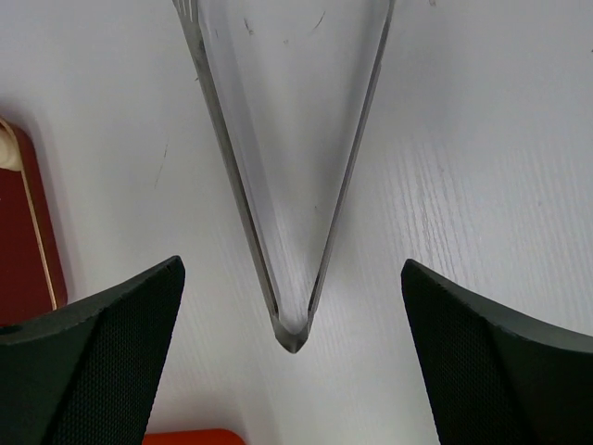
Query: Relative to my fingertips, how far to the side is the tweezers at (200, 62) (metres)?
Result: 0.063 m left
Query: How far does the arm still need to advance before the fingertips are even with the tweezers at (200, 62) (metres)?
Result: About 0.153 m
